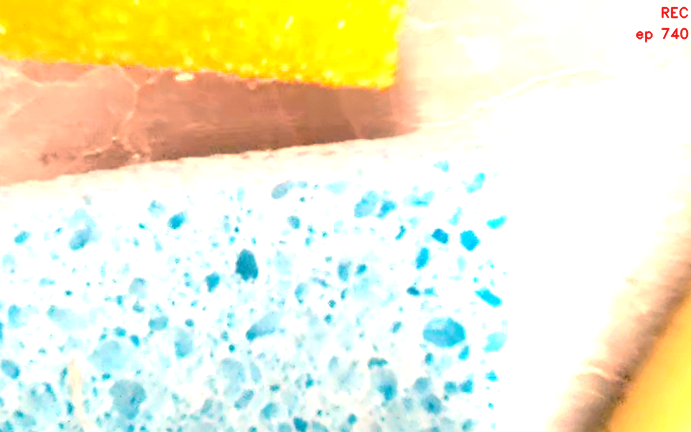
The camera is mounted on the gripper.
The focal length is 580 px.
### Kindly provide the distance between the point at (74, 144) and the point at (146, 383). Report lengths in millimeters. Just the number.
44

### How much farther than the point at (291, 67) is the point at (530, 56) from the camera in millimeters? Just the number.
23

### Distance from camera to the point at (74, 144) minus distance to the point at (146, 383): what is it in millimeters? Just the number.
23

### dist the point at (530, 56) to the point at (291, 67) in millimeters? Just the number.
43

